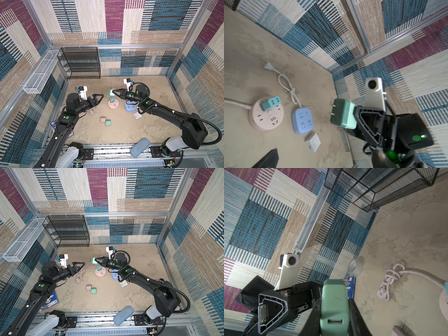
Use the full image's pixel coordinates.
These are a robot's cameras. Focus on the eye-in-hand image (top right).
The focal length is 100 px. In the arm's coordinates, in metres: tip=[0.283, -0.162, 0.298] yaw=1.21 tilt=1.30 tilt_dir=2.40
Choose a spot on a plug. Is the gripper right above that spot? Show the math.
Plug: pixel (342, 115)
Where the gripper would land: (224, 158)
Offset right in the image: about 0.052 m
Offset up in the image: about 0.042 m
Image right, in the arm's axes = (cos(yaw), sin(yaw)) = (cos(1.21), sin(1.21)) = (0.353, 0.936)
Image up, in the arm's axes = (-sin(yaw), cos(yaw)) = (-0.936, 0.353)
Move = offset right * image right + offset up * image up = 0.052 * (0.353, 0.936) + 0.042 * (-0.936, 0.353) = (-0.021, 0.063) m
Target = tip + move = (0.283, -0.162) + (-0.021, 0.063) = (0.262, -0.099) m
Length of the move = sqrt((-0.021)^2 + 0.063^2) = 0.066 m
Lined up (within 0.02 m)? 0.066 >= 0.02, so no
